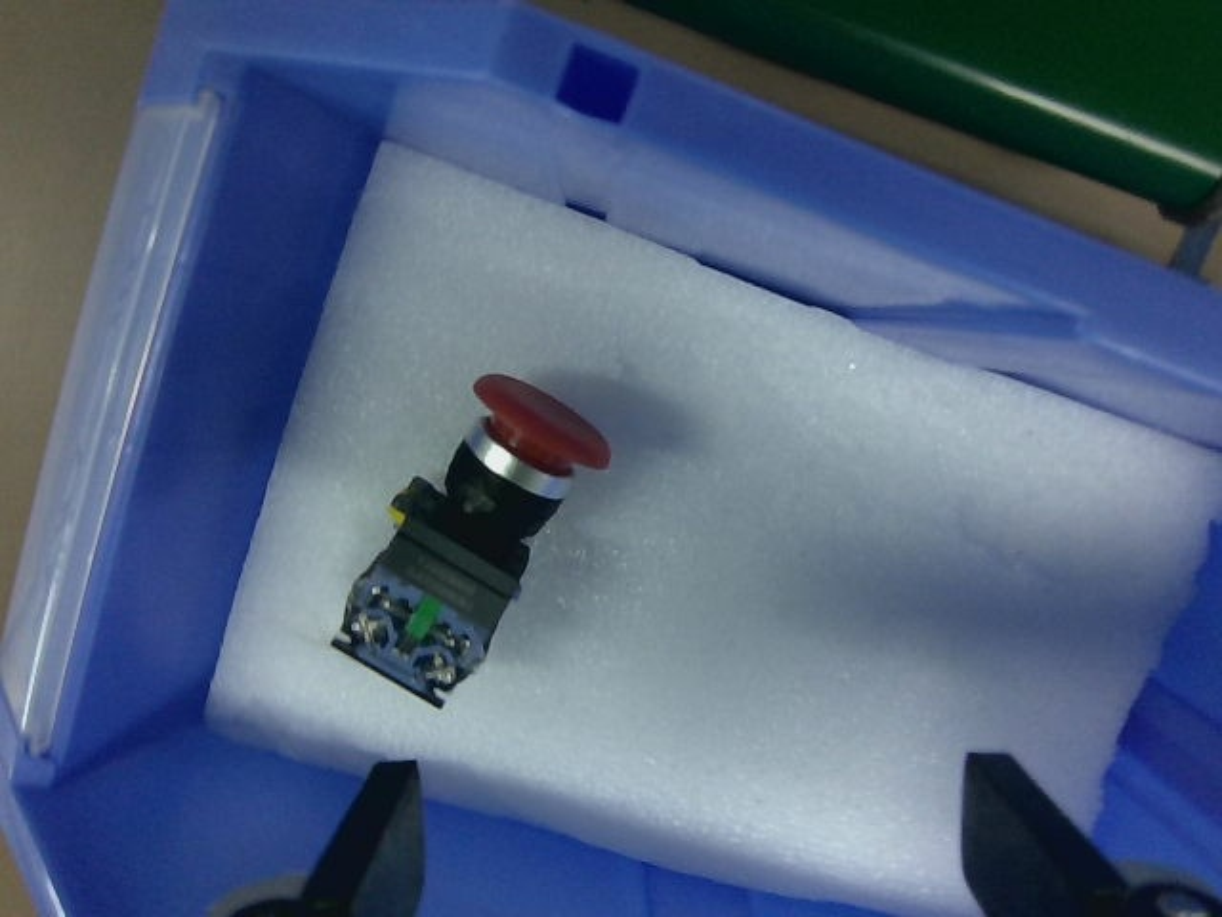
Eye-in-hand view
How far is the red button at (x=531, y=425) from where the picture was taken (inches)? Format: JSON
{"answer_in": 8.1}
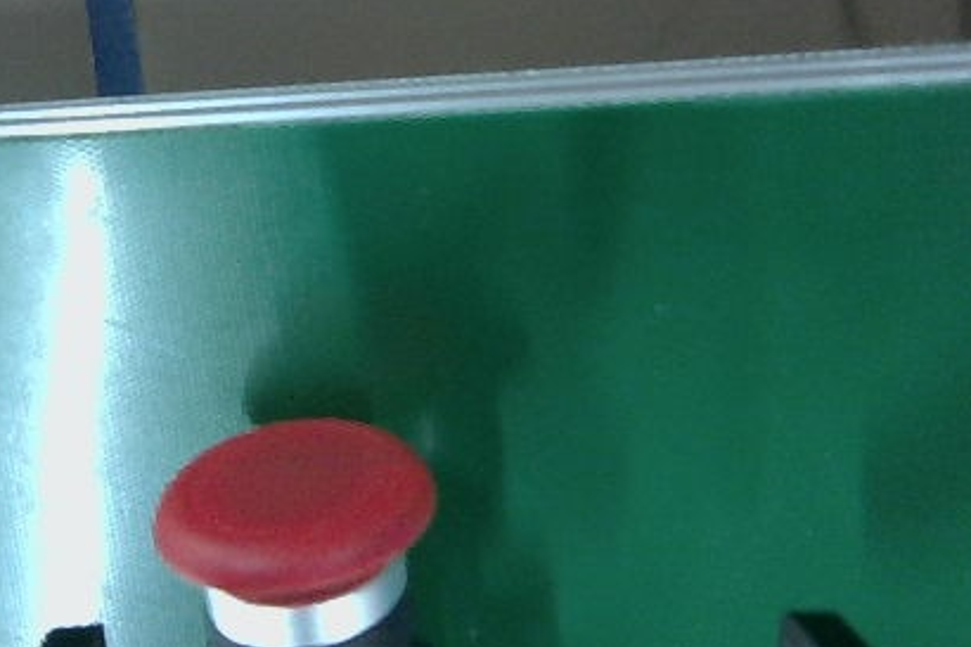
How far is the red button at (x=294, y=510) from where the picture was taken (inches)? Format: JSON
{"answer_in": 5.8}
